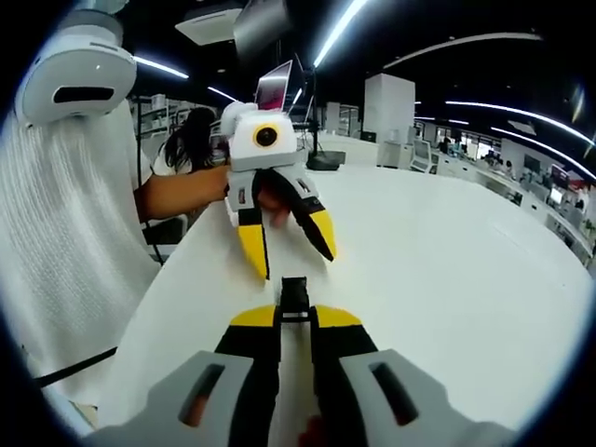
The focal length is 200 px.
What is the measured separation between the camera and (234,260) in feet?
0.623

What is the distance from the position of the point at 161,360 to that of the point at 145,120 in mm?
6488

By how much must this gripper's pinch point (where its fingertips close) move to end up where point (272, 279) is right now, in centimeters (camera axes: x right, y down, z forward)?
(-3.4, -0.5, 4.1)

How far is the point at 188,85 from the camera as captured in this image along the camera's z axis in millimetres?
4014

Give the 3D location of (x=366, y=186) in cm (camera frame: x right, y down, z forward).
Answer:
(15.8, -8.3, 42.8)

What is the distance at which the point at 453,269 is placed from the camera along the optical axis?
0.170m

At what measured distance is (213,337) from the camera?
0.363 ft

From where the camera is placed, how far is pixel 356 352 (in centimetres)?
6.3

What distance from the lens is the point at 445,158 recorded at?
2.270 metres

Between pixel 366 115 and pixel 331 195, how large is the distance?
18.266 feet

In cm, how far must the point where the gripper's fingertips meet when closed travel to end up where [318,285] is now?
3.6

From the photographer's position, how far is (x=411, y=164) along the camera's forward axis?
3028 millimetres

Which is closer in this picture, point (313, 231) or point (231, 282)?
point (231, 282)

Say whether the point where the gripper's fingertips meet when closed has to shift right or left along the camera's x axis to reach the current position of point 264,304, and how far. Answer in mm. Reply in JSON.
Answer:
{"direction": "left", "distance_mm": 37}

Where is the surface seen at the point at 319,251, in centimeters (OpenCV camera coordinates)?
(2.2, 2.8, 19.1)

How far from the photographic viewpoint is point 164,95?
3.799m

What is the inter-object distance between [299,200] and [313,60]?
522.6 cm

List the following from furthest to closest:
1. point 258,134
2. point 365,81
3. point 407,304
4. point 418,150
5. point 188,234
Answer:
point 365,81 → point 418,150 → point 188,234 → point 258,134 → point 407,304

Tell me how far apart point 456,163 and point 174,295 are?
318.3 centimetres

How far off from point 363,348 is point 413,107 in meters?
5.718

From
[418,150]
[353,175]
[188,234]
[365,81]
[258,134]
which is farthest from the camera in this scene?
[365,81]

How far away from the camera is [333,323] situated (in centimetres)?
9.0

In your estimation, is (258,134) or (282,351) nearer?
(282,351)

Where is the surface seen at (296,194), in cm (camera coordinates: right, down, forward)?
(-0.1, -3.1, 21.0)

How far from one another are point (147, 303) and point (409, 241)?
0.295 meters

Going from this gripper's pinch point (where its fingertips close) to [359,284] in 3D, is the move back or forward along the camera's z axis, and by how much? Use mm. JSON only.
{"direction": "forward", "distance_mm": 36}

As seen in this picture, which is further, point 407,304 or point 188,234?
point 188,234
